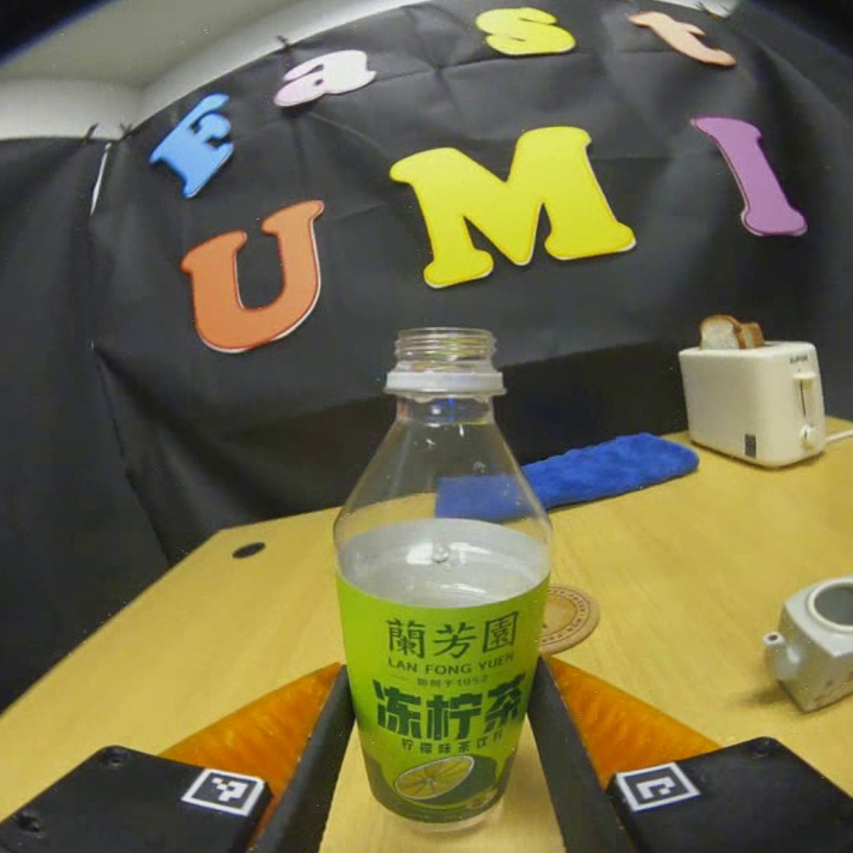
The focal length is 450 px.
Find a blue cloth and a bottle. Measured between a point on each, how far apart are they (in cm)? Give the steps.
Blue cloth: pixel (595, 473), depth ~ 51.4 cm
Bottle: pixel (444, 533), depth ~ 10.4 cm
Offset in the image plane ~ 19.3 cm
Depth offset = 51.4 - 10.4 = 41.0 cm
Straight-line distance = sqrt(offset in the image plane**2 + depth offset**2) = sqrt(19.3**2 + 41.0**2) = 45.3 cm
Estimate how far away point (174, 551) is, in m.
0.780
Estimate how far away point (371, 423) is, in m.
0.680
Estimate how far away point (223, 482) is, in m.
0.752
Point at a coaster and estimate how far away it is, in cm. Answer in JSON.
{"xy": [570, 614], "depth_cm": 29.1}
